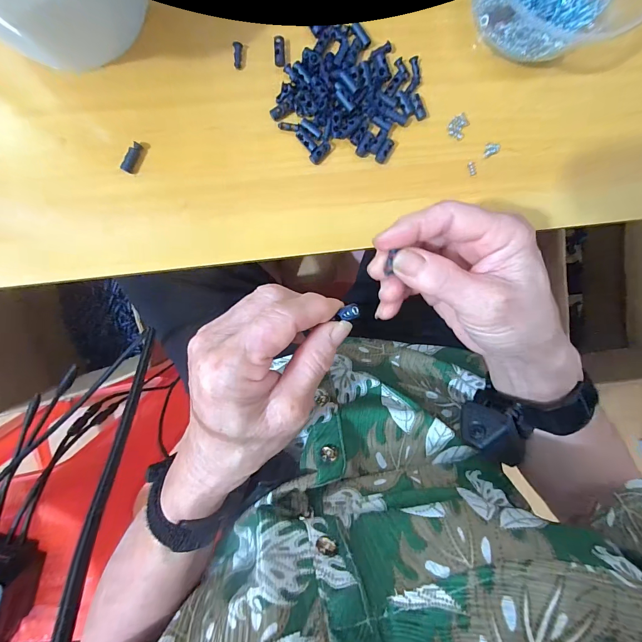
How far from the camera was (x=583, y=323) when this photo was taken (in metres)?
0.755

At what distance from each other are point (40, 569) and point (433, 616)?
36.7cm

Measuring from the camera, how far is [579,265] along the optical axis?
76.5cm

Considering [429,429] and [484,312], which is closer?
[484,312]

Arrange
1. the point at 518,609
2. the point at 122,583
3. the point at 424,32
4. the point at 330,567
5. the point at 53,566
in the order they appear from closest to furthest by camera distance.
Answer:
the point at 518,609
the point at 330,567
the point at 122,583
the point at 424,32
the point at 53,566

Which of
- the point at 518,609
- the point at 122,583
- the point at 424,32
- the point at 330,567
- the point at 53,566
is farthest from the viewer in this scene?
the point at 53,566

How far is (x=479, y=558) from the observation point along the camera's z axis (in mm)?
166

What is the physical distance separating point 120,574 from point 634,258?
899 mm

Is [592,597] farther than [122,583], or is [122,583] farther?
[122,583]

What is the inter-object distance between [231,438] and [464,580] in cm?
13.3

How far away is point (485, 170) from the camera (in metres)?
0.278

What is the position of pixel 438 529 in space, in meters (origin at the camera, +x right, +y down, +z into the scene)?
(0.067, 0.119, 0.187)

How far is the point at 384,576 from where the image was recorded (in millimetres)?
174

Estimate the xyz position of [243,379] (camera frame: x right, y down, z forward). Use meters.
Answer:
(-0.036, 0.027, 0.152)

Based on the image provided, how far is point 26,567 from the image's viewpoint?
293mm

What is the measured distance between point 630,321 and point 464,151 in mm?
643

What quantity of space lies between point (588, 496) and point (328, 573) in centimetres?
21.8

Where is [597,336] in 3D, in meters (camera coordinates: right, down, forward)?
(0.610, 0.035, 0.725)

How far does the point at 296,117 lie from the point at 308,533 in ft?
0.964

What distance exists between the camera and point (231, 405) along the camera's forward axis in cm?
15.4

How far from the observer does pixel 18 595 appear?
289 mm

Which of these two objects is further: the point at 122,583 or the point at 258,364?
the point at 122,583

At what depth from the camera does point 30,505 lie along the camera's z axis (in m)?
0.307
